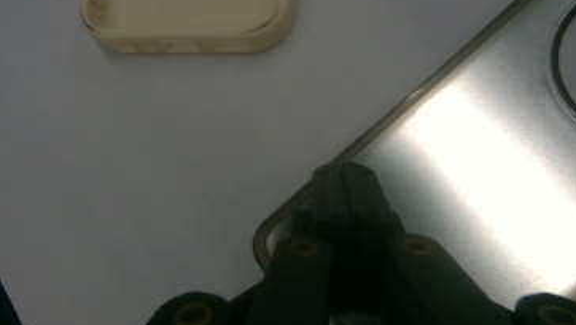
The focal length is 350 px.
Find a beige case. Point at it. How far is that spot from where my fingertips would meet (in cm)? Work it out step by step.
Where the fingertips would meet: at (337, 187), depth ≈ 11.2 cm
Beige case: at (150, 13), depth ≈ 13.4 cm
Forward = object depth - fingertip depth = 13.4 - 11.2 = 2.2 cm
Right of the fingertips ≈ -7.1 cm
Down from the fingertips ≈ -6.6 cm
Total distance = √(forward² + right² + down²) = √(2.2² + (-7.1)² + (-6.6)²) = 9.9 cm
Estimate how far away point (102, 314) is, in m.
0.121
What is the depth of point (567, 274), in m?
0.099
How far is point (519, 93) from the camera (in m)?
0.108
